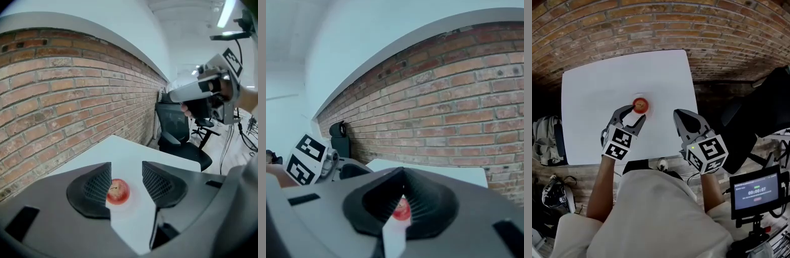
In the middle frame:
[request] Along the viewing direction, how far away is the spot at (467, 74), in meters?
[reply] About 0.292 m from the camera.
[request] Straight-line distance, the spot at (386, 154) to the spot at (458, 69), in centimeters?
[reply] It's about 71.0 cm.
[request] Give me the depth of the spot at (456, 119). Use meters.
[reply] It's roughly 0.377 m from the lens.
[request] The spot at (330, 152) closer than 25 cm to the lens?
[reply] Yep.
